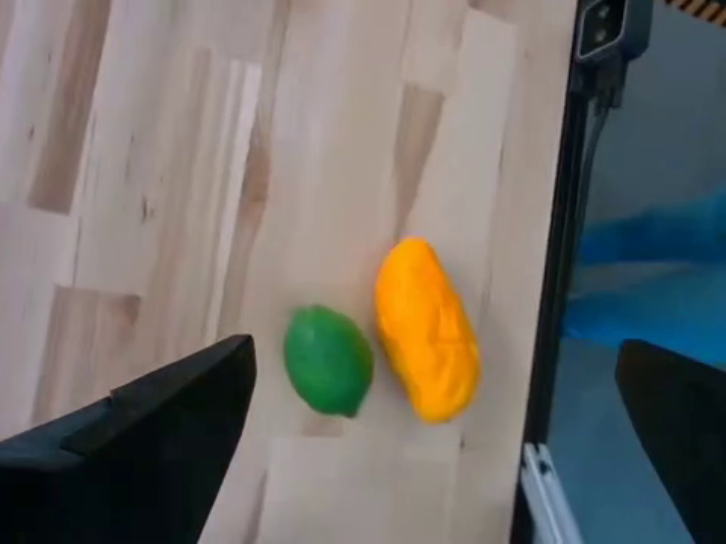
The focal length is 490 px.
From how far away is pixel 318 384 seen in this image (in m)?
0.276

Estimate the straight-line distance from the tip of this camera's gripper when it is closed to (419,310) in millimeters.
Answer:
184

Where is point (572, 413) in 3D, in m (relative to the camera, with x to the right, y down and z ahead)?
(0.498, 0.335, 1.119)

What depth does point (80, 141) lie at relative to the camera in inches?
11.34

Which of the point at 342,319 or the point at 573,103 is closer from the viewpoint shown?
the point at 342,319

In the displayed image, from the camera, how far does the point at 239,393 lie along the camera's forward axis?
0.100 metres

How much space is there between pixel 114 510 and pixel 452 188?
1.040 feet

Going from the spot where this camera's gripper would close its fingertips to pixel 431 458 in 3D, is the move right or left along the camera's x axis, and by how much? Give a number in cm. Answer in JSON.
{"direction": "right", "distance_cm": 3.0}

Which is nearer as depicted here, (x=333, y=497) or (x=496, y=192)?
(x=333, y=497)

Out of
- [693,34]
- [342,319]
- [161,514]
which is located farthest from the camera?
[693,34]

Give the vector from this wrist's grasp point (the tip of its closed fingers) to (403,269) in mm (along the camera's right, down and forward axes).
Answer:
(6, -21, 190)

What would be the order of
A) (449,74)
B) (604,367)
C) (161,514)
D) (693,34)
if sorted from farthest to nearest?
(693,34) > (604,367) > (449,74) > (161,514)

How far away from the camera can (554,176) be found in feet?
1.236

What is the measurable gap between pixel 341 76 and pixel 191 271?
0.160 meters

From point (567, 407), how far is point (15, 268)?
112.2cm

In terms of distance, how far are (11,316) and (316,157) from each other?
19.3cm

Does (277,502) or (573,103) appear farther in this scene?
(573,103)

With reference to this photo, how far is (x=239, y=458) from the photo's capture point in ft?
1.013

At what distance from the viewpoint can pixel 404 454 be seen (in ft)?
1.113

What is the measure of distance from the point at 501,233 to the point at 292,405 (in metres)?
0.194

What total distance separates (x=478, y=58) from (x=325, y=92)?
0.122 metres

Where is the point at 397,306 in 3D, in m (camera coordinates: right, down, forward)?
(0.021, 0.020, 0.295)

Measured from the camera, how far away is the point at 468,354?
0.982 feet

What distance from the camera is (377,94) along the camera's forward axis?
33.7 cm

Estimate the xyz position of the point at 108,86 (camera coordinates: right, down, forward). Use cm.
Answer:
(-14.5, -10.6, 29.2)

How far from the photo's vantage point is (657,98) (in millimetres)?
1226

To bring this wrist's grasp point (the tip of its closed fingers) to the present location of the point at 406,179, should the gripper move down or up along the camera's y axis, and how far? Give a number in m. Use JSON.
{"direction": "up", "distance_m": 0.085}
